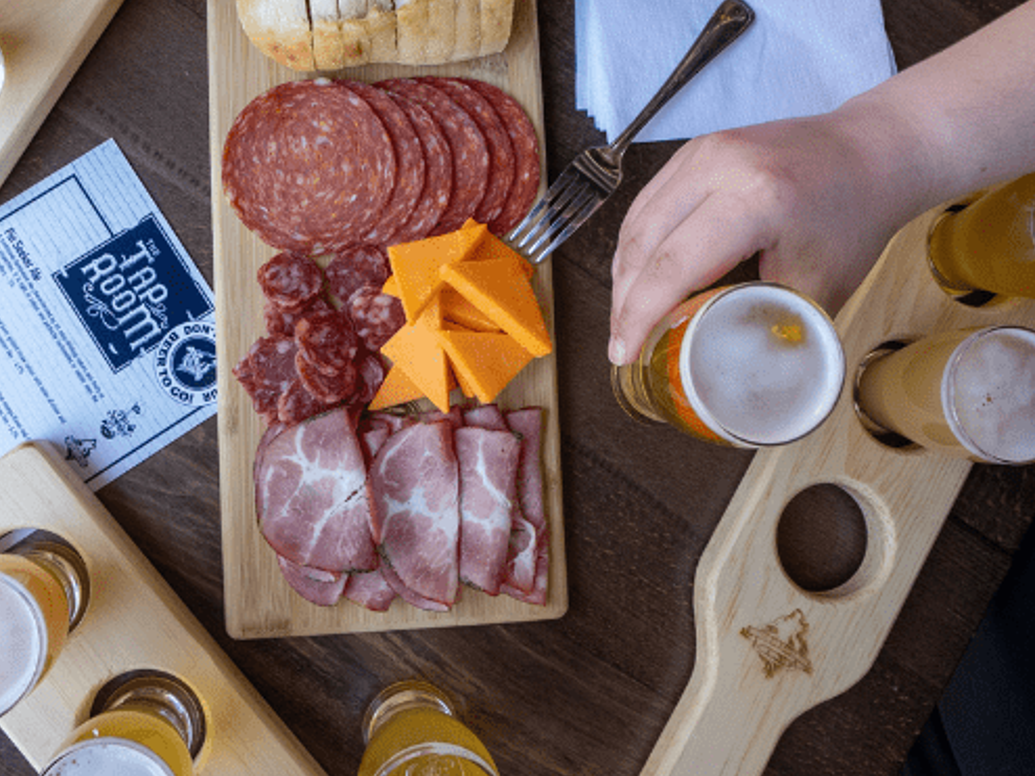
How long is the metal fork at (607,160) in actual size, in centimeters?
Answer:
16.3
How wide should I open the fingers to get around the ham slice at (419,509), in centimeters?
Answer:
4.1
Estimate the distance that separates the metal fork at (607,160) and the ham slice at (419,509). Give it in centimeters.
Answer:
19.1
